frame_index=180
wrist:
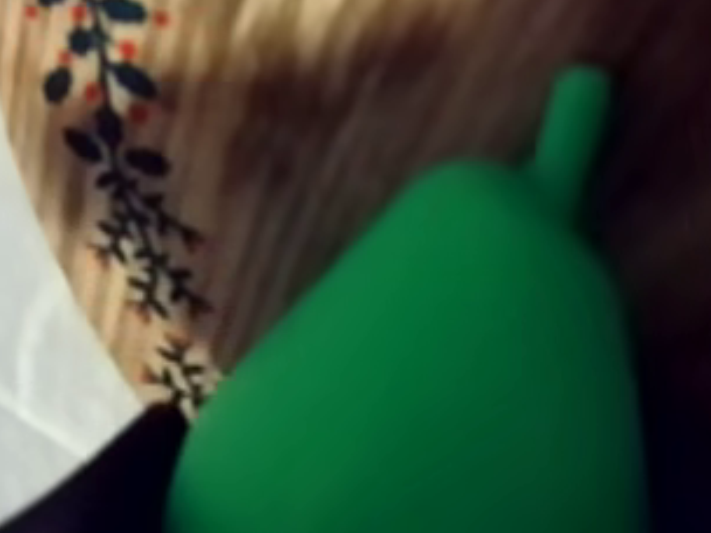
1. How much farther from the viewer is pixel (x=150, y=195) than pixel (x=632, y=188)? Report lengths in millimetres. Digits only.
29
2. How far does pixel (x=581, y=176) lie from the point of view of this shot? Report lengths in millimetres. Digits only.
104
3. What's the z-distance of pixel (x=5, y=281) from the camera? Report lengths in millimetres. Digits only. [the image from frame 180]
195
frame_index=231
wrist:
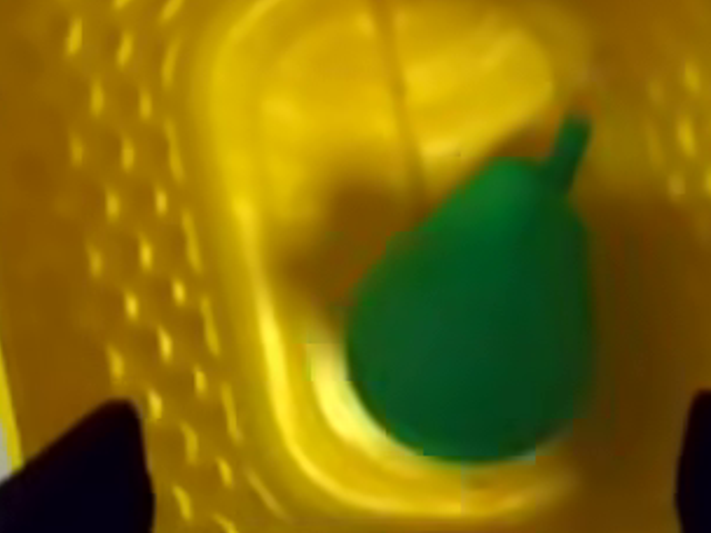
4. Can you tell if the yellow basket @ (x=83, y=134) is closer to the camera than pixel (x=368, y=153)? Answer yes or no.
yes
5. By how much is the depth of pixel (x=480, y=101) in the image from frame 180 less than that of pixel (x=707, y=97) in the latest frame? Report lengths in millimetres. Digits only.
87
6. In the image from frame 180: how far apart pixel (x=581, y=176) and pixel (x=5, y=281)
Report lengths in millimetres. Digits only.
140
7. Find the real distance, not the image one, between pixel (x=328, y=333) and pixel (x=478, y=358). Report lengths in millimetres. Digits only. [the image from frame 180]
17
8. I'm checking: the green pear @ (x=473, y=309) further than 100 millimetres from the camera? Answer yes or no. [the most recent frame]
yes
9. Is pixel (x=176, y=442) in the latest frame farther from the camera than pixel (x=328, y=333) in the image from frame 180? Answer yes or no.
yes
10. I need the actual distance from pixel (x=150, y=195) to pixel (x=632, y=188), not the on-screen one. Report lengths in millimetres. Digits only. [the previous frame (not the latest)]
74
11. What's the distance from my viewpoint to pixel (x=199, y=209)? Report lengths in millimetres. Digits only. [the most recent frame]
268
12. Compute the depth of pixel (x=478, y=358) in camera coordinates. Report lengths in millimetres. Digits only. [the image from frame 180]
96
